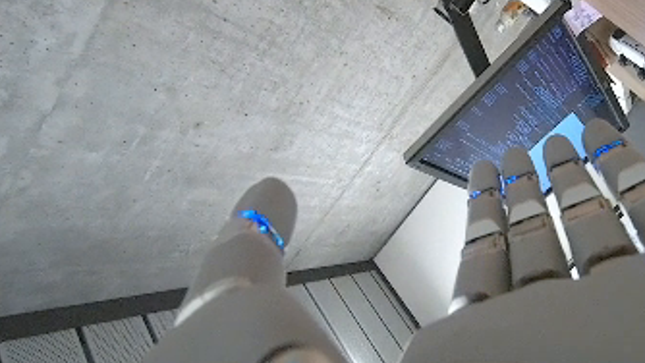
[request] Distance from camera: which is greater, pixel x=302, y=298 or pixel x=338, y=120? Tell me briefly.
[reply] Pixel x=302, y=298, by depth.
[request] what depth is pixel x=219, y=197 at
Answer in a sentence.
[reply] I'd estimate 1.66 m.
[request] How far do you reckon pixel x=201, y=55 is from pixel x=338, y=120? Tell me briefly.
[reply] Straight line: 0.59 m.
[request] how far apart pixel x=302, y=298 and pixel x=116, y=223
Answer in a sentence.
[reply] I get 0.95 m.
